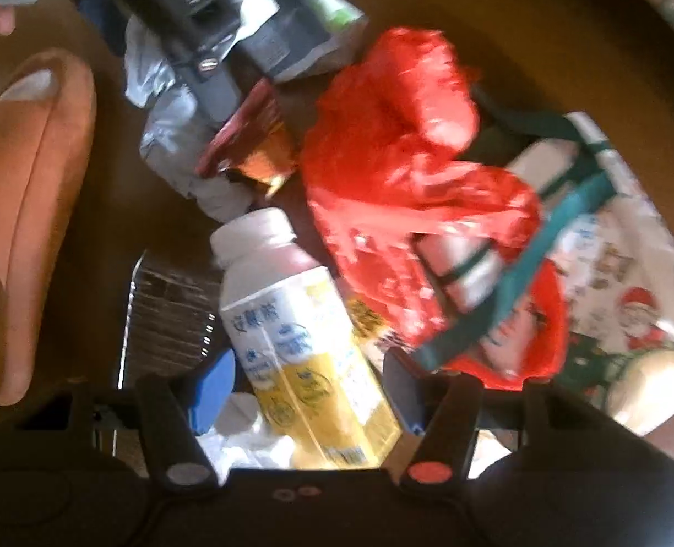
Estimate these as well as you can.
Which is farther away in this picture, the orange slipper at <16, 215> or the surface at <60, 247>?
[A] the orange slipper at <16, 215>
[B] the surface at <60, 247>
B
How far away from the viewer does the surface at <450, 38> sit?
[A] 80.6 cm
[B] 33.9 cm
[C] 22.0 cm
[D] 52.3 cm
C
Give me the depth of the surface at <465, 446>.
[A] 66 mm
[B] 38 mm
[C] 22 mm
A
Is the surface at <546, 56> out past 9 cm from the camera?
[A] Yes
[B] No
A
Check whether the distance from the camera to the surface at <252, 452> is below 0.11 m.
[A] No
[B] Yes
A
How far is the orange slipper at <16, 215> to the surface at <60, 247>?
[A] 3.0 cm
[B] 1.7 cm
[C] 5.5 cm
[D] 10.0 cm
C
